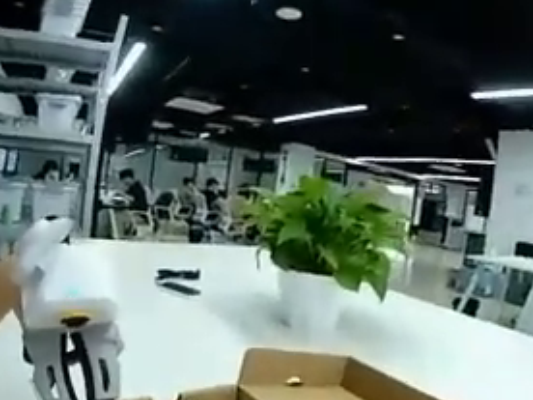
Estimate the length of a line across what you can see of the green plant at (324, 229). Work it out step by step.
True span ~ 32.4 cm
Opposite edges: (246, 205), (388, 250)
Apparent span = sqrt((388 - 246)**2 + (250 - 205)**2) = 149 px
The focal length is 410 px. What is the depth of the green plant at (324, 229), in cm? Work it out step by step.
Depth = focal length * true span / apparent span = 410 * 32.4 / 149 = 89.2 cm
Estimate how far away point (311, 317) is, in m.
0.851
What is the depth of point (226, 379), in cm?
57.5
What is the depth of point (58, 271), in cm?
24.2
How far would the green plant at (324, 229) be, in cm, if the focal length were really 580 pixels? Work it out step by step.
Depth = focal length * true span / apparent span = 580 * 32.4 / 149 = 126.1 cm
